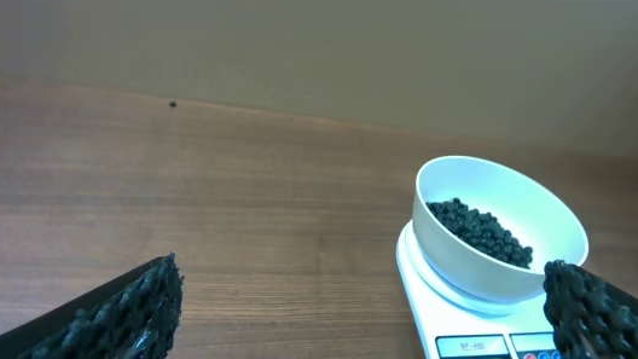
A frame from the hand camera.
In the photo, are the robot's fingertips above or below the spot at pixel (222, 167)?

below

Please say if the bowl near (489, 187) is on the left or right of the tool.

right

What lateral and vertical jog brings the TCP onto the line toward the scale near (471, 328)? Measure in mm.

86 to the right, 222 down

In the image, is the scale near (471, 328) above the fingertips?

no

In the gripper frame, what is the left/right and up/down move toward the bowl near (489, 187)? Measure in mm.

134 to the right, 172 down

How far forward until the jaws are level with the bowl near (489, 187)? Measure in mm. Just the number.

310

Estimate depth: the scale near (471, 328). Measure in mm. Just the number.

339

